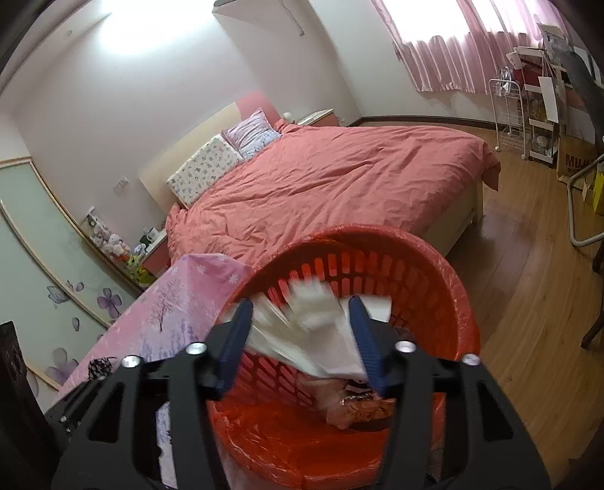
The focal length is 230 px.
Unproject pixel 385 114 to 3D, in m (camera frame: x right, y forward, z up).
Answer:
(0.988, 2.299, 1.532)

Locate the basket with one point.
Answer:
(434, 271)

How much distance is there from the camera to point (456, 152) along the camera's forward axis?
2.109 ft

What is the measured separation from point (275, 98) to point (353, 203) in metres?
2.018

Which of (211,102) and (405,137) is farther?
(211,102)

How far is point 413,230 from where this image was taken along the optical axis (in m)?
0.575

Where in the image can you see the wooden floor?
[528,301]

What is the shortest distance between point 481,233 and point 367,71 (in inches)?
85.55

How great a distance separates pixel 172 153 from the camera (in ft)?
5.823

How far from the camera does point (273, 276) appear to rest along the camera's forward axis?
0.995 feet

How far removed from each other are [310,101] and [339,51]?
776 millimetres

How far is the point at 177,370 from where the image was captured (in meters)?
0.063

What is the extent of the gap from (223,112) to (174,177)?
76.3 cm

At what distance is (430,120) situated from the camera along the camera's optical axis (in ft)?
6.089

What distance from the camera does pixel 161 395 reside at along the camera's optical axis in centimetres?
6.1

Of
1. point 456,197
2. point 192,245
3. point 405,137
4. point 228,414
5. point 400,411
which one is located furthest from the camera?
point 192,245

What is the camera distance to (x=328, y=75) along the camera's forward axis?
221.4 cm

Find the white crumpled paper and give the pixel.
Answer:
[313,320]

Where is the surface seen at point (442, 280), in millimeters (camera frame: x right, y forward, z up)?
(112, 160, -28)

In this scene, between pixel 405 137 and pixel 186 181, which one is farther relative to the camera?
pixel 186 181
